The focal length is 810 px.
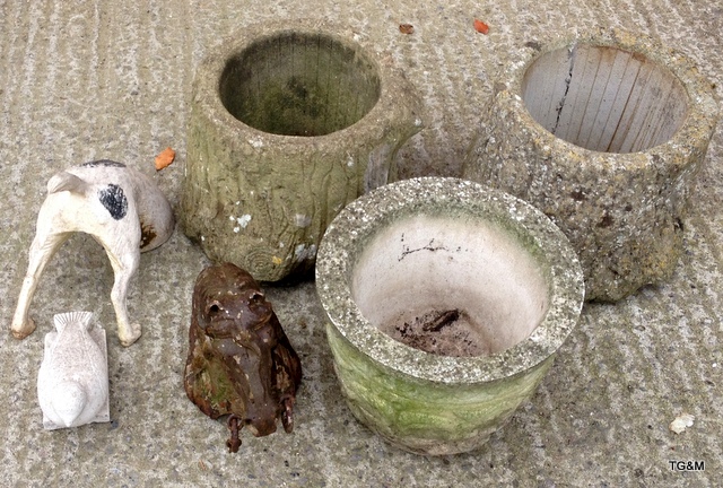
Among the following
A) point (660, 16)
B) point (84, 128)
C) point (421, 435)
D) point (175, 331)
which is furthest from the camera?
point (660, 16)

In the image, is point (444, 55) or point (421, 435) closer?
point (421, 435)

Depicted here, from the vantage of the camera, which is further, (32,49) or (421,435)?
(32,49)

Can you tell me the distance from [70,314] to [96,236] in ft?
0.93

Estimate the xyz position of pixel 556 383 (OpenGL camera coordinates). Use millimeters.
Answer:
(666, -477, -2760)

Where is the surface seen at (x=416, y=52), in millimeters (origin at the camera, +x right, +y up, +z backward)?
(264, 922, -3889)

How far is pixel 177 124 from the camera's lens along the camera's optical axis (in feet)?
11.4

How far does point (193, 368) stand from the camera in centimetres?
252

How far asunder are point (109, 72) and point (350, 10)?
1226 mm

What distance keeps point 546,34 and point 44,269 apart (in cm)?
261

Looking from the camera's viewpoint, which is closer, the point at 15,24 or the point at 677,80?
the point at 677,80

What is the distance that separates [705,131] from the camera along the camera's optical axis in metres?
2.59

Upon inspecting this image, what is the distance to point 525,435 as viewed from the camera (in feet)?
8.62

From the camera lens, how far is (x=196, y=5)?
402 centimetres

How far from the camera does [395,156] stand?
278cm

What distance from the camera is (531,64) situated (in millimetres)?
2807

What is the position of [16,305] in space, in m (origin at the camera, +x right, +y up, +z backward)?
(-1.21, -0.22, -2.82)

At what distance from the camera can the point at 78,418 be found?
2.43 m

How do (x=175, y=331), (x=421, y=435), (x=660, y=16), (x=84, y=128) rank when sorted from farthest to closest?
(x=660, y=16), (x=84, y=128), (x=175, y=331), (x=421, y=435)

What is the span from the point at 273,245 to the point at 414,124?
62cm

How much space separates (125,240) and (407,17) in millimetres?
2084

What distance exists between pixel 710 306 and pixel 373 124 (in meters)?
1.44

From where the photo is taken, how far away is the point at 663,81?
2852 mm
